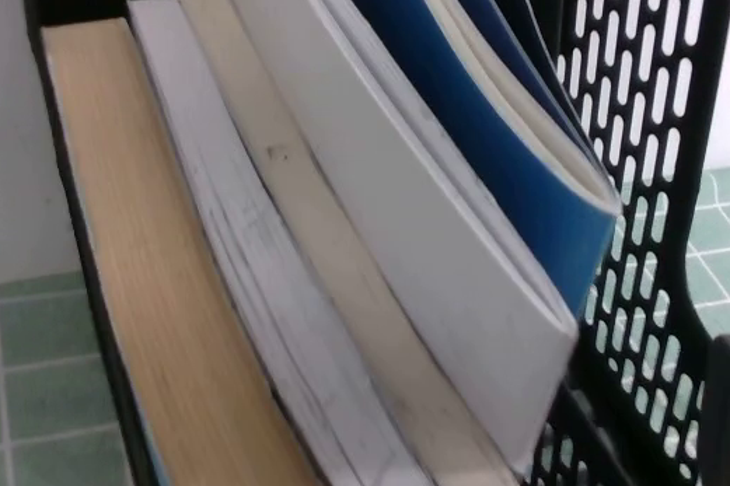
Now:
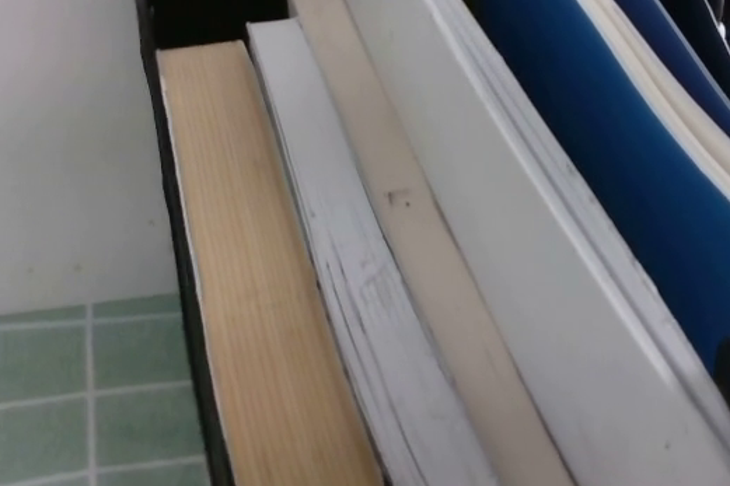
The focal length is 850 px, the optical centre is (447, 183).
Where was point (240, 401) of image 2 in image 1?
[137, 331]
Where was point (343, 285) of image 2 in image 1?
[227, 229]
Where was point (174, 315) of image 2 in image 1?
[78, 292]
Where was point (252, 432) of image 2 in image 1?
[149, 356]
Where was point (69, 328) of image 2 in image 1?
out of view
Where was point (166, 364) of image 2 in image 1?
[73, 339]
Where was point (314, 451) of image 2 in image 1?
[205, 368]
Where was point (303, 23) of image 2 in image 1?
out of view
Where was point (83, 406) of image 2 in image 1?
out of view
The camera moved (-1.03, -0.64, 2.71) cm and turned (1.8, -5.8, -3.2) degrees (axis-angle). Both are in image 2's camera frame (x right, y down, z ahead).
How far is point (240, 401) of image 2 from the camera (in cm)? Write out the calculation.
In image 1: (137, 331)
Lens distortion: small
Without the rotation = (137, 331) rotated by (-1.8, 5.8, 3.2) degrees = (222, 339)
Shift in y = 339 - 401 = -62 px
Pixels from centre = 339 - 183 = 156 px
Depth = (focal length * move down - pixels from centre * move ahead) / shift = (850 * (-0.64) - 156 * 2.71) / (-62) = (-544 - 422.76) / (-62) = -966.76 / (-62) = 15.6 cm
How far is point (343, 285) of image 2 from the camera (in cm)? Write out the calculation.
In image 1: (227, 229)
Lens distortion: small
Without the rotation = (227, 229) rotated by (-1.8, 5.8, 3.2) degrees = (313, 245)
Shift in y = 245 - 285 = -40 px
Pixels from centre = 245 - 183 = 62 px
Depth = (focal length * move down - pixels from centre * move ahead) / shift = (850 * (-0.64) - 62 * 2.71) / (-40) = (-544 - 168.02) / (-40) = -712.02 / (-40) = 17.8 cm
